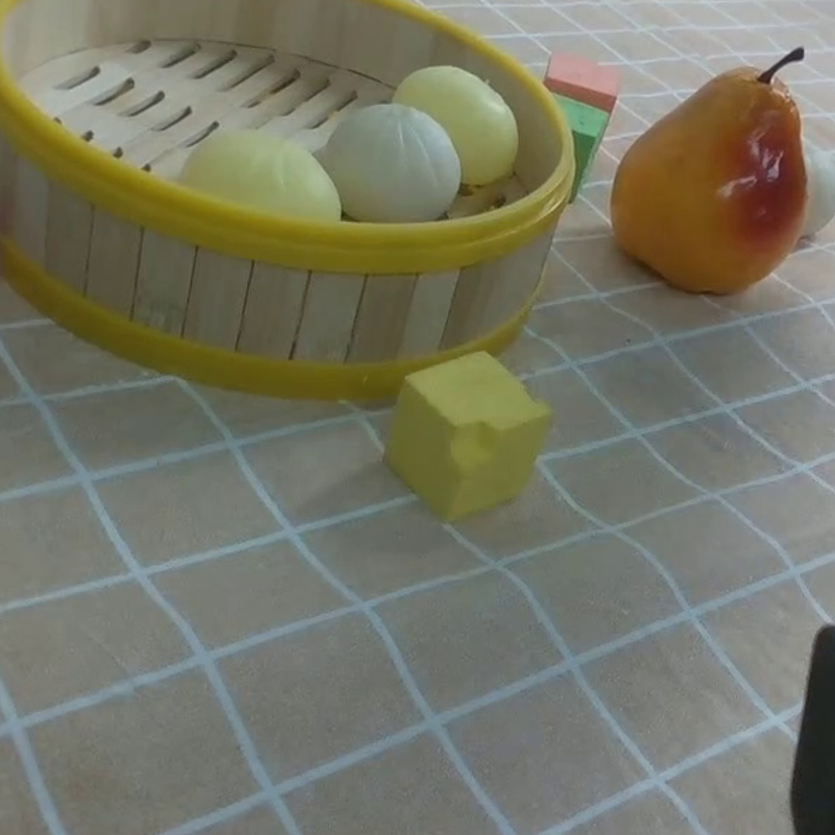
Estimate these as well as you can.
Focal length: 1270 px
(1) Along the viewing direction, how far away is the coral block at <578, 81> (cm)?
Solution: 61.3 cm
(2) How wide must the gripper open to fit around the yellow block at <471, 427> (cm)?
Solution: 5.4 cm
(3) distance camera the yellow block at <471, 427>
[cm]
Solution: 38.7 cm
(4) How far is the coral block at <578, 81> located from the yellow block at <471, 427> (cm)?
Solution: 28.4 cm
